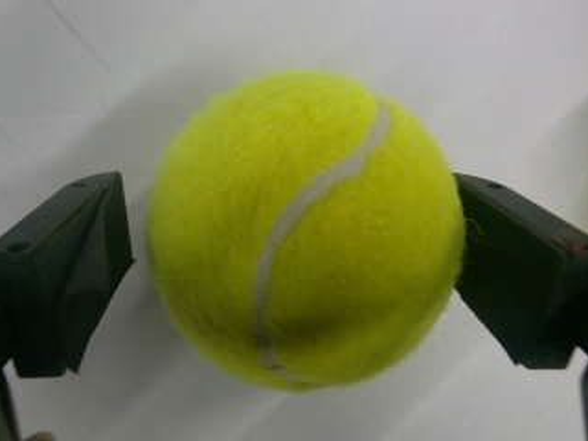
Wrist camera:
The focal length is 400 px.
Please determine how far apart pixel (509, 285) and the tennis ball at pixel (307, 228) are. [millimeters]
About 45 mm apart.

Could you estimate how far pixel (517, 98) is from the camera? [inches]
Its depth is about 6 in.

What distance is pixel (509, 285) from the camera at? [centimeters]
That's 8 cm.

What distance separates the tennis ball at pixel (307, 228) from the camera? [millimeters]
61 mm, roughly.

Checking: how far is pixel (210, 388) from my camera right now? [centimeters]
13 cm.

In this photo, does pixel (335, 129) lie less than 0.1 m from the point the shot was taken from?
Yes.

